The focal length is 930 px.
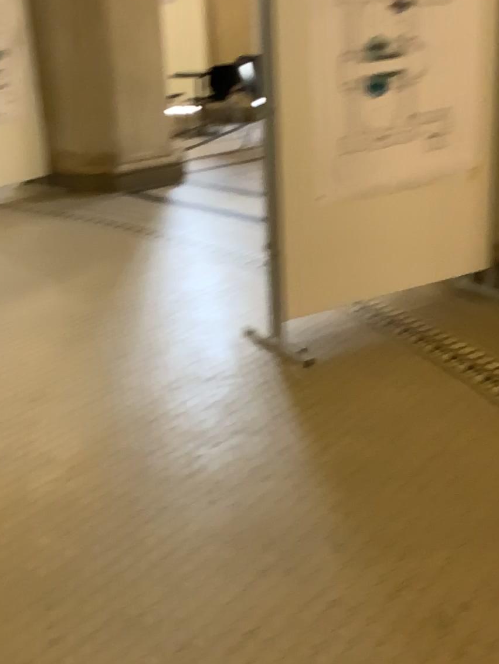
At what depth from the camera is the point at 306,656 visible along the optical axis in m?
2.23

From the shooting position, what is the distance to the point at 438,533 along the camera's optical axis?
8.90 ft

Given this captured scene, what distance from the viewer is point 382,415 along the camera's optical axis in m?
3.47

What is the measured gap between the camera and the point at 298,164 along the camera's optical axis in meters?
3.87

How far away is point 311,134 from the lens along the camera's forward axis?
152 inches

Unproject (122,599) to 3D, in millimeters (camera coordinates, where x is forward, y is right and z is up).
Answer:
(2468, -337, -709)

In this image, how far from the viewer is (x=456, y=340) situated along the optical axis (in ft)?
13.6

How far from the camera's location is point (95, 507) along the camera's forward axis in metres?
2.92

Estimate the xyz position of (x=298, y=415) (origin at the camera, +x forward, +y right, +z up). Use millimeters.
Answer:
(3509, 181, -312)

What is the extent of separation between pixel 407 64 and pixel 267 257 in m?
1.04

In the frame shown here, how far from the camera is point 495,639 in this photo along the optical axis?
2280 mm

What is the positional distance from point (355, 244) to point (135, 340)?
1106 mm

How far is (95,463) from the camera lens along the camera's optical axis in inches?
126

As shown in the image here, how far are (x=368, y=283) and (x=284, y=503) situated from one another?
1.65m

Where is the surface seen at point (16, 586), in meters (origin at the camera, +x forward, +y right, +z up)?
(2.53, -0.64, -0.70)
